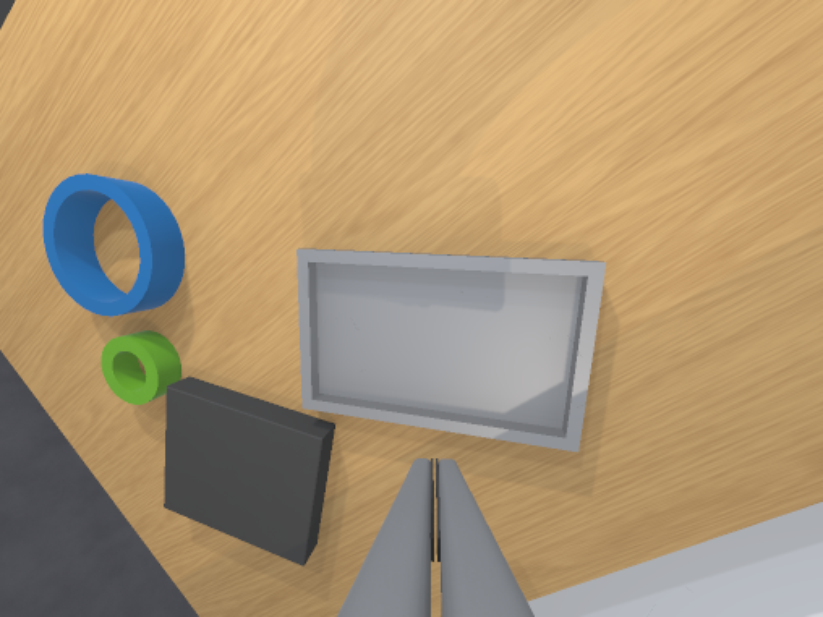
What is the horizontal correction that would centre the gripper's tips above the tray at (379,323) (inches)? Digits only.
1
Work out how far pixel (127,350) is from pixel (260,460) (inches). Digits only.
5
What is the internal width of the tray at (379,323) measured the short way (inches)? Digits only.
4
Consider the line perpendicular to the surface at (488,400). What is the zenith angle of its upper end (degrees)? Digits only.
0
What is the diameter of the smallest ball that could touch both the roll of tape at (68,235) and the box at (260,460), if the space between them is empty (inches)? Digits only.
2
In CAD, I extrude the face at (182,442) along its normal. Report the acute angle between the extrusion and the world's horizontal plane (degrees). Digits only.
90
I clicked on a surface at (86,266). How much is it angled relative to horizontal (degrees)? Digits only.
90
